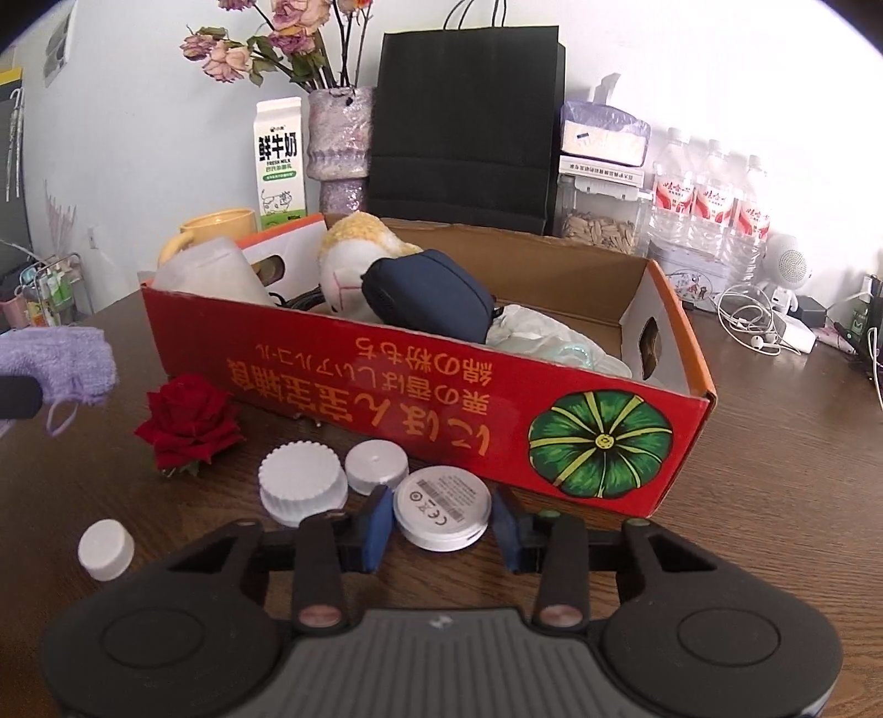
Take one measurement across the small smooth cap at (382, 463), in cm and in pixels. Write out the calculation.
Physical span ≈ 2.9 cm
Endpoints: (345, 473), (407, 458)
Apparent span = √((407 − 345)² + (473 − 458)²) = 64 px
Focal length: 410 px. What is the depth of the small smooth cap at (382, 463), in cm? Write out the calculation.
Distance = focal length × physical span ÷ apparent span = 410 × 2.9 ÷ 64 = 18.6 cm
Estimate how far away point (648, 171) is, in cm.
45.1
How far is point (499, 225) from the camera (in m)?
0.492
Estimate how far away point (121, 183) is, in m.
0.849
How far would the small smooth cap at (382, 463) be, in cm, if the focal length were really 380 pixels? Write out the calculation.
Distance = focal length × physical span ÷ apparent span = 380 × 2.9 ÷ 64 = 17.2 cm
